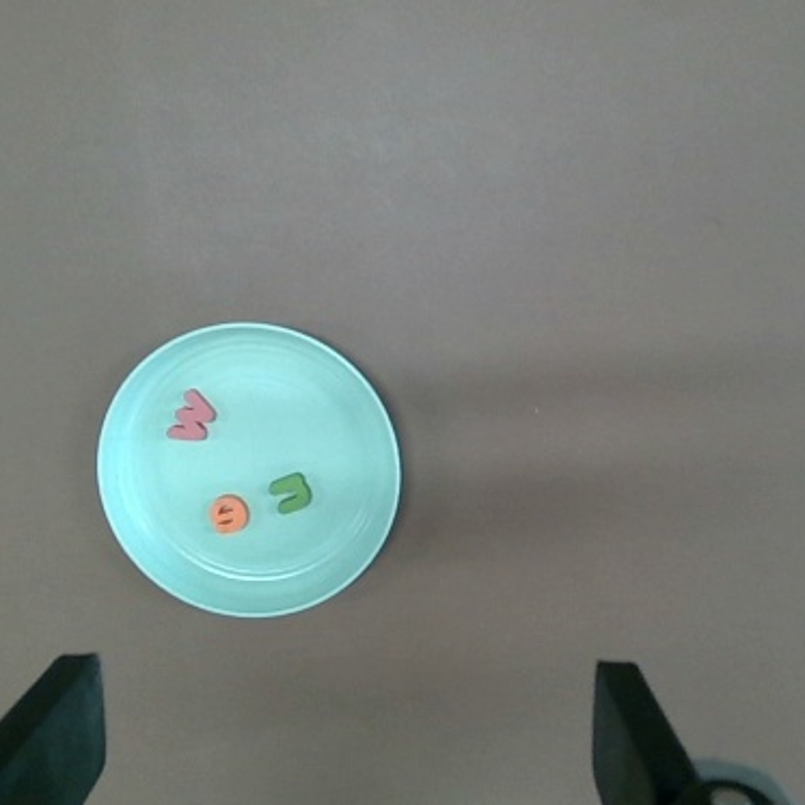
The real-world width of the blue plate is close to 20 cm.
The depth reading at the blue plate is 56 cm.
